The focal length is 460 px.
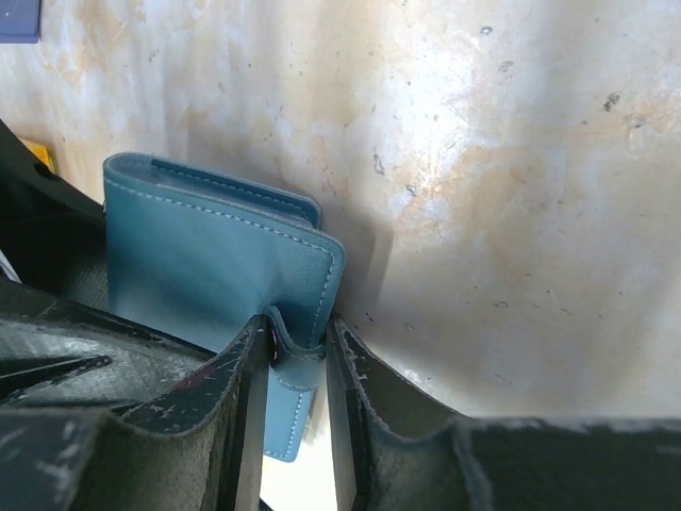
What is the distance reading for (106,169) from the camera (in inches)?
5.22

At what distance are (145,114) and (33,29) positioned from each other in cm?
11.0

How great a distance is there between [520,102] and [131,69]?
165 mm

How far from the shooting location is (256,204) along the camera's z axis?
14.1 cm

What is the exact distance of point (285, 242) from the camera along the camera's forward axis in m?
0.127

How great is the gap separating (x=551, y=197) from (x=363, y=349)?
5.3 centimetres

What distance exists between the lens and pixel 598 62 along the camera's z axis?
0.086m

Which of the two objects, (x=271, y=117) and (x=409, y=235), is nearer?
(x=409, y=235)

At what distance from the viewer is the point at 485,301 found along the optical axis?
4.51 inches

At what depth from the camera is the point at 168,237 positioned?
137 mm

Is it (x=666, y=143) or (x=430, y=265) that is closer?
(x=666, y=143)

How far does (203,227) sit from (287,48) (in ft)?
0.188

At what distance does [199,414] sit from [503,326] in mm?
75

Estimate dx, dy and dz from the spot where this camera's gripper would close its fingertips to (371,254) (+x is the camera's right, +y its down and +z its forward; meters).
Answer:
(0.023, -0.022, -0.014)

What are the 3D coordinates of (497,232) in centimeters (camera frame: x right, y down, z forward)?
(3.6, -0.5, 10.8)

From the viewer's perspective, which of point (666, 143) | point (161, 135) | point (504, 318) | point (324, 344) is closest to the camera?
point (666, 143)

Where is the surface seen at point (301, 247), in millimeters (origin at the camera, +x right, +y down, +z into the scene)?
(-11, -2, 127)

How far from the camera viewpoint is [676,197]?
0.278 ft

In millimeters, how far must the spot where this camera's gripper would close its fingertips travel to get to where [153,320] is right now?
51

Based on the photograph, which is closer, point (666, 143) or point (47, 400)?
point (666, 143)

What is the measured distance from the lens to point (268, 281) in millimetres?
134

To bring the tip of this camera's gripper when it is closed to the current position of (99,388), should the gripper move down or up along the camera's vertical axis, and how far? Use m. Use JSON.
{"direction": "down", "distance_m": 0.018}

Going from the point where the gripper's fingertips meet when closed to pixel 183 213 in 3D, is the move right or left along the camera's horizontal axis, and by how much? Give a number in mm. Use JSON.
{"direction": "left", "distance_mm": 32}

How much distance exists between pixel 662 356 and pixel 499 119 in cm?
5.7

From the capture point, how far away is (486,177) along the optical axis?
10.5 cm

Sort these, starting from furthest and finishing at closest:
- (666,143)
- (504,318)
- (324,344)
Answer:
(324,344) > (504,318) > (666,143)

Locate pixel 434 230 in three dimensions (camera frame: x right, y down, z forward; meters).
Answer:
(0.024, -0.006, 0.118)
